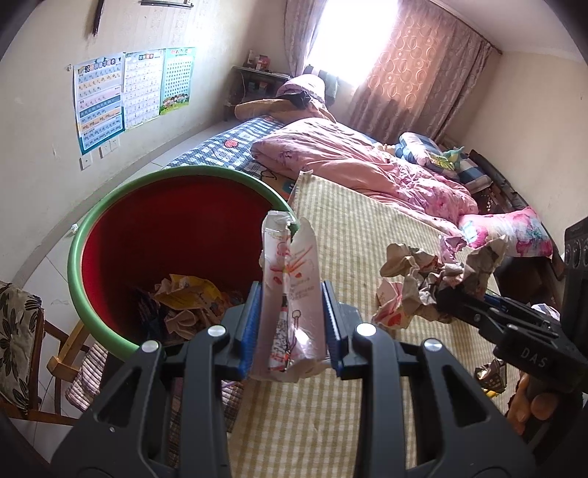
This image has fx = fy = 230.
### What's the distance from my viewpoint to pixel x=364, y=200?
about 43.3 cm

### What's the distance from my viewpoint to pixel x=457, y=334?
about 25.9 cm

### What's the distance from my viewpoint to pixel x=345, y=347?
about 7.2 cm

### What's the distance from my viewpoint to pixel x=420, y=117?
about 225.2 cm

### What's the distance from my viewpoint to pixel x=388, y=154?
about 141.8 cm

